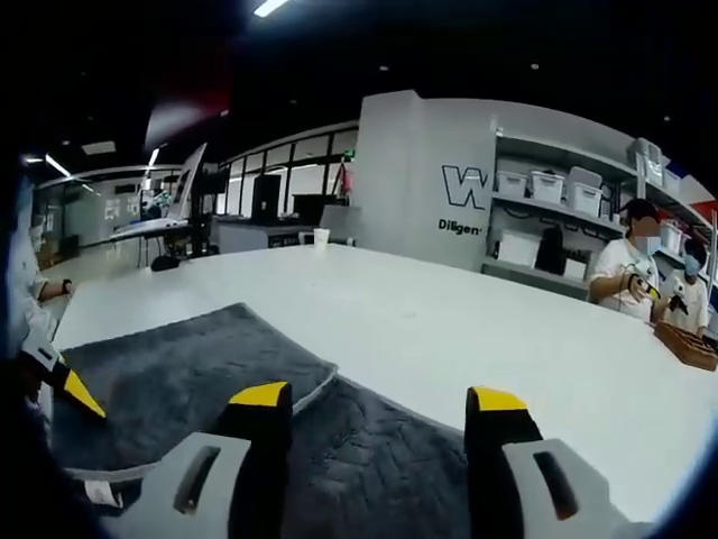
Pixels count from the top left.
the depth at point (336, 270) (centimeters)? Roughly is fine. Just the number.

68

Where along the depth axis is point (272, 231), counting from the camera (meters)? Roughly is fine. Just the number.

2.32

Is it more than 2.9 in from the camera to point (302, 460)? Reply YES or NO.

YES

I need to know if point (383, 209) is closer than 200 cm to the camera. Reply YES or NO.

NO

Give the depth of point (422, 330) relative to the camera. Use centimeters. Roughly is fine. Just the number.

36

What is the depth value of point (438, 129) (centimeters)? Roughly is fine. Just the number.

265

